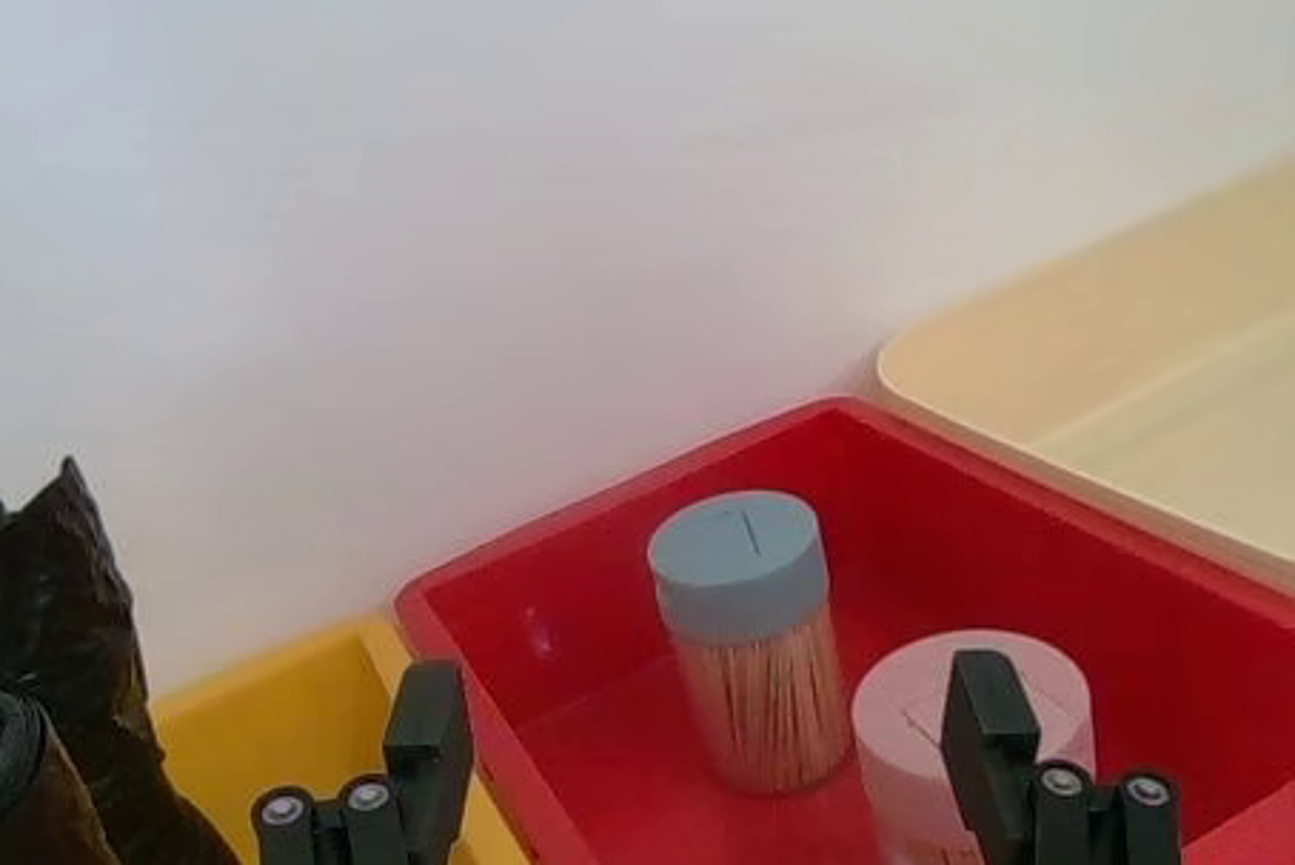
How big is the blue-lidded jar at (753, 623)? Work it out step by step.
True size ≈ 9.4 cm
Opposite edges: (721, 494), (795, 790)
Size in pixels = √((795 − 721)² + (790 − 494)²) = 305 px
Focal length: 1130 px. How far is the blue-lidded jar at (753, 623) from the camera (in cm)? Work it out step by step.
Depth = focal length × true size ÷ size in pixels = 1130 × 9.4 ÷ 305 = 34.8 cm
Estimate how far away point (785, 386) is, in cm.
45.5
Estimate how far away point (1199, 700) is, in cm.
30.1
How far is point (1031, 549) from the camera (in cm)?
34.7
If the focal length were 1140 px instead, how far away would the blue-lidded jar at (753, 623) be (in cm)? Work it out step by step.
Depth = focal length × true size ÷ size in pixels = 1140 × 9.4 ÷ 305 = 35.1 cm
